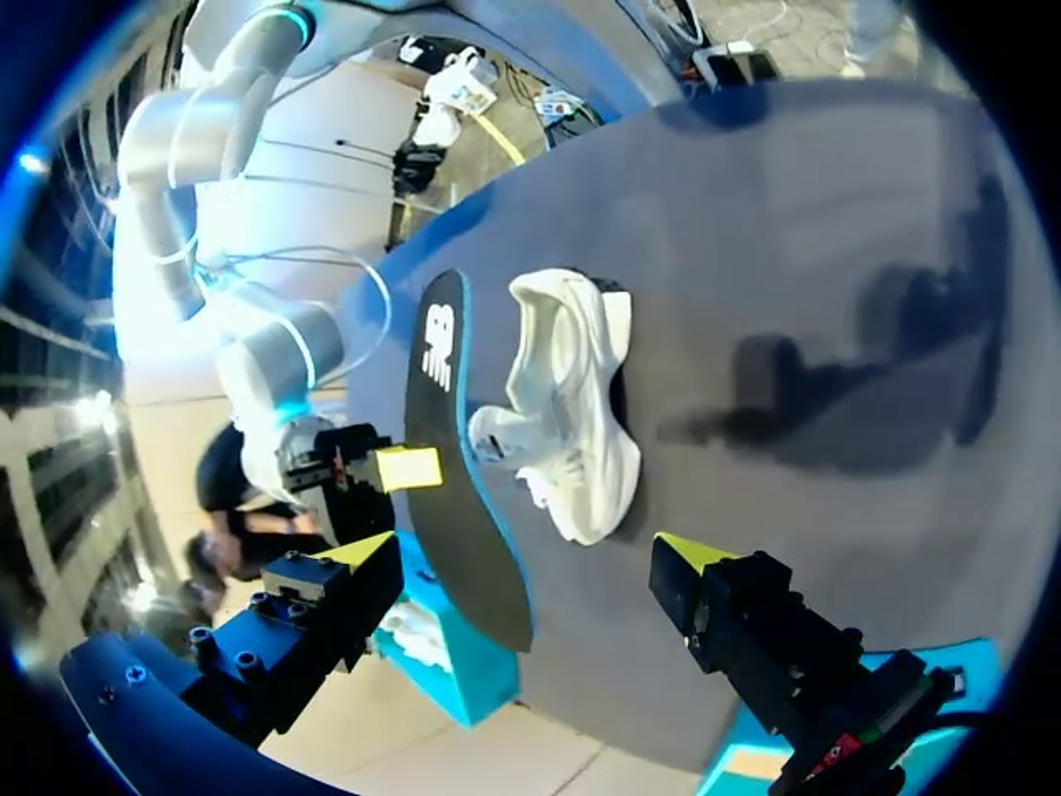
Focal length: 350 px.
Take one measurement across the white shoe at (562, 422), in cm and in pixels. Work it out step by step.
Actual span ≈ 22.3 cm
Edge pixels: (538, 503), (601, 292)
Apparent span = √((601 - 538)² + (503 - 292)²) = 220 px
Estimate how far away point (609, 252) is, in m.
0.37
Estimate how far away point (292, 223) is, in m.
1.59
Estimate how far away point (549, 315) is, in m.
0.36
